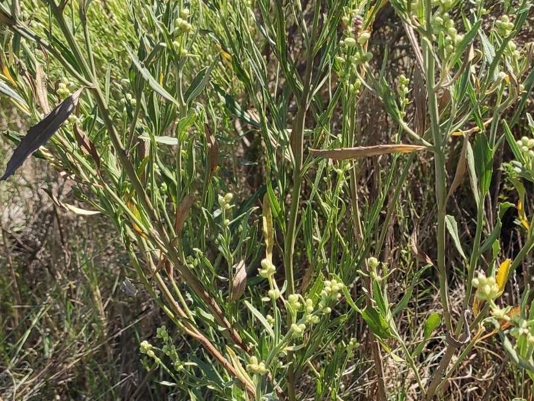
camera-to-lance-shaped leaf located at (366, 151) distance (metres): 0.762
